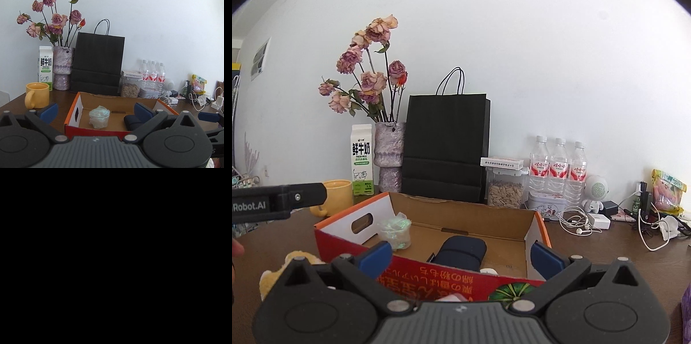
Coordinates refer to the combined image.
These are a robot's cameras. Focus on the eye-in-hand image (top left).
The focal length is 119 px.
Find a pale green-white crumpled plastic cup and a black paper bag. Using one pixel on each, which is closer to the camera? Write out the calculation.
Pale green-white crumpled plastic cup: at (99, 117), depth ≈ 32.0 cm
Black paper bag: at (97, 63), depth ≈ 61.6 cm
Depths: 32.0 < 61.6
Answer: pale green-white crumpled plastic cup
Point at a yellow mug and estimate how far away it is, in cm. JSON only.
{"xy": [37, 97], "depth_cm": 38.3}
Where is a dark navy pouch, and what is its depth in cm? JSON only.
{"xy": [129, 121], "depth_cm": 33.8}
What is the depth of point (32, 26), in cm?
47.3
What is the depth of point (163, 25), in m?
0.67
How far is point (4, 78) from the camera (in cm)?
75.6
